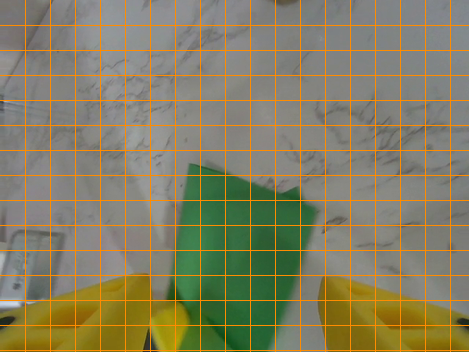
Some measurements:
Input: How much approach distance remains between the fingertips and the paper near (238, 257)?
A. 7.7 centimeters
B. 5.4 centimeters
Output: A.
